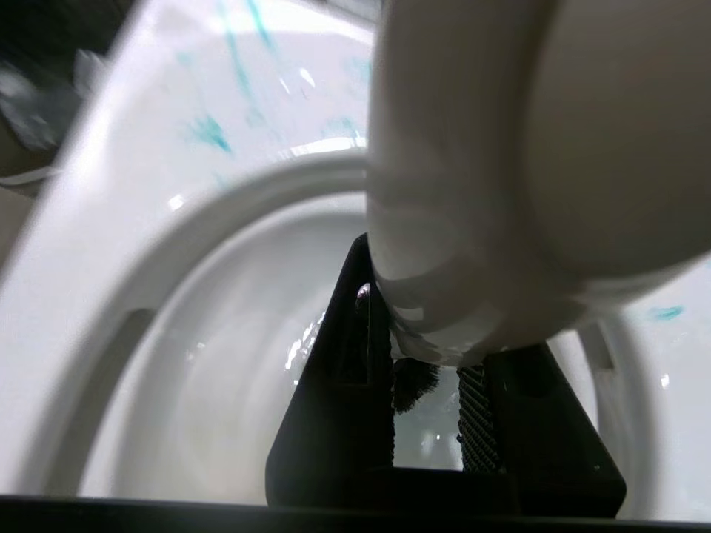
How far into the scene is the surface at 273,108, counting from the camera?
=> 235 mm.
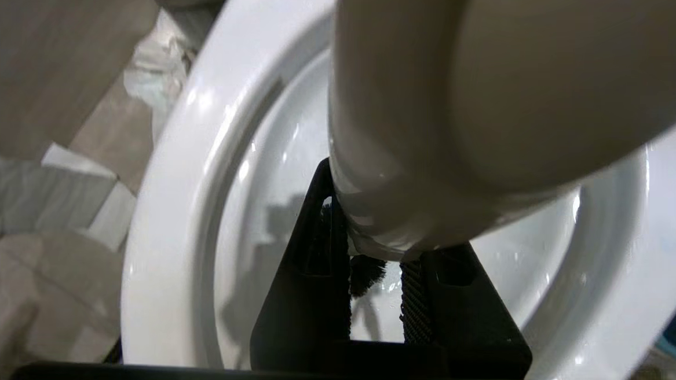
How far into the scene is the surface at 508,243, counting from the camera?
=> 360 mm.
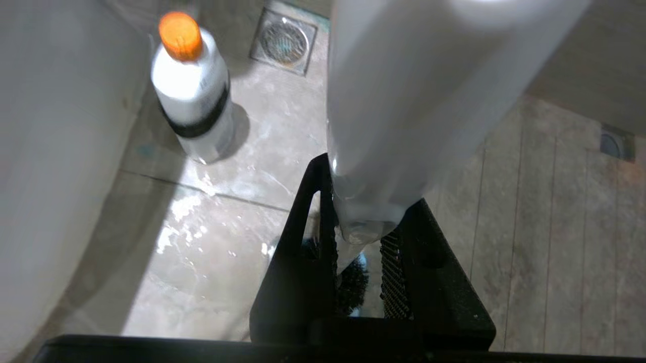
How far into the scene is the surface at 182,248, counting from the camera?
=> 465 mm.
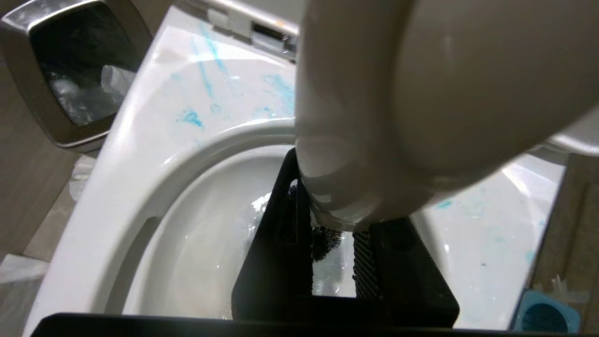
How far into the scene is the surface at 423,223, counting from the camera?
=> 272 mm.
